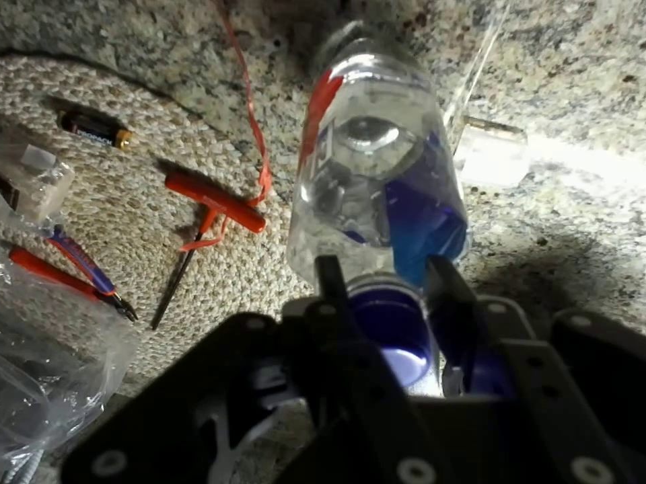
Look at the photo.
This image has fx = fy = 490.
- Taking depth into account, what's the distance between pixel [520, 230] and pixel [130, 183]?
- About 35.6 centimetres
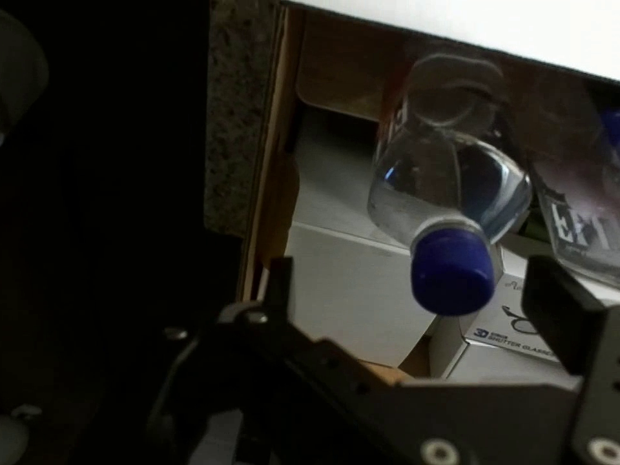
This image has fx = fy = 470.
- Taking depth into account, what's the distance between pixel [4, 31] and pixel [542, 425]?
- About 181.0 centimetres
